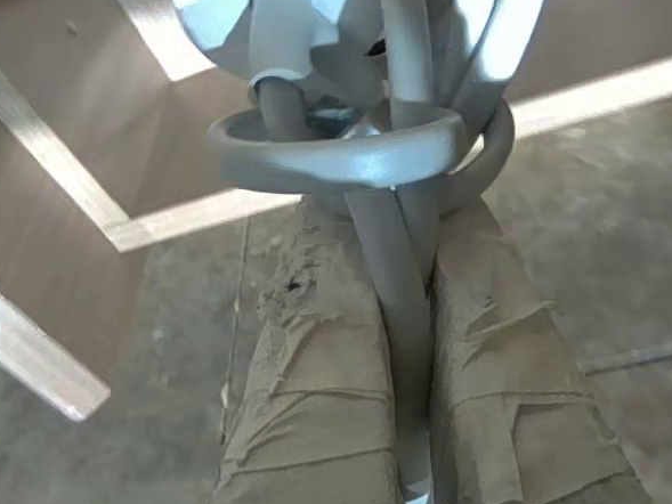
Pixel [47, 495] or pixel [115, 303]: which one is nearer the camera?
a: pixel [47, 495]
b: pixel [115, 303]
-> b
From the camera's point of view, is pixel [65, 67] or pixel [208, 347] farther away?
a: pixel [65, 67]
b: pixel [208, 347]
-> b
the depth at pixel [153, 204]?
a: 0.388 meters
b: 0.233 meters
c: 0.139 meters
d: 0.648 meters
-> a
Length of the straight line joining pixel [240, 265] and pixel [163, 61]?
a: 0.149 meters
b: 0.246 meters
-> a
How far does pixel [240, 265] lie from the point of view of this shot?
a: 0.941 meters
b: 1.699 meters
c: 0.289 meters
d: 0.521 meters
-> d
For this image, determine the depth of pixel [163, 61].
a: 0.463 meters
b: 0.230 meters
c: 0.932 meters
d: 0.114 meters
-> a
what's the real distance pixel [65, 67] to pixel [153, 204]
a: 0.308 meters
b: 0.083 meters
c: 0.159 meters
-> b
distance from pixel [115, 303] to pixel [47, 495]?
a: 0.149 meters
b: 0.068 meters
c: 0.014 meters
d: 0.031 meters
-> a
